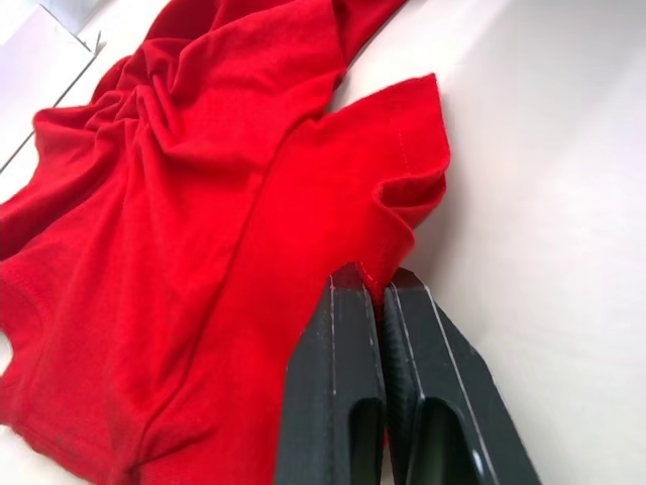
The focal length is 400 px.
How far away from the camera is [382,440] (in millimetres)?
60

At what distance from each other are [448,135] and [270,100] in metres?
0.09

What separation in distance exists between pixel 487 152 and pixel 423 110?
0.091ft

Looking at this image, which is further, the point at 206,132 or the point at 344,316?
the point at 206,132

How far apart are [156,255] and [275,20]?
0.12 meters

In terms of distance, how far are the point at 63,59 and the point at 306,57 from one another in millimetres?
355

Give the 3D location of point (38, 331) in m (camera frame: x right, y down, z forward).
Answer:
(-0.136, 0.043, 0.189)

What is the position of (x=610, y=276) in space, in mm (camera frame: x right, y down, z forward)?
(68, 8, 93)

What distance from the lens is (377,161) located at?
130 mm

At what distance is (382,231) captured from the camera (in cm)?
9.2

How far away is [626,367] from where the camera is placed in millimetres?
83

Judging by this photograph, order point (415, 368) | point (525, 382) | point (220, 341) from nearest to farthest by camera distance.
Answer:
point (415, 368)
point (525, 382)
point (220, 341)

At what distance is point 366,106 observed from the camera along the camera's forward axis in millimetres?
155

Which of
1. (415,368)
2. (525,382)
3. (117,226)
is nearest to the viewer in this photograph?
(415,368)

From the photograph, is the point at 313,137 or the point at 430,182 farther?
the point at 313,137

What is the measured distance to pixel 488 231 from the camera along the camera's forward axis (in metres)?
0.11

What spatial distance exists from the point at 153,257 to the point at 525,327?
13.9 centimetres

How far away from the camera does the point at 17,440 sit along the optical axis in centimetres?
17.1

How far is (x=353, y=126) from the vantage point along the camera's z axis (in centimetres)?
14.9

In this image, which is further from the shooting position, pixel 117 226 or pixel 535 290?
pixel 117 226

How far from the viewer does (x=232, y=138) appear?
0.602ft

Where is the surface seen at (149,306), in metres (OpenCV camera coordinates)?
(-0.067, 0.025, 0.154)

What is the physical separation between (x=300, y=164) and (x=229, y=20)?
5.21 inches
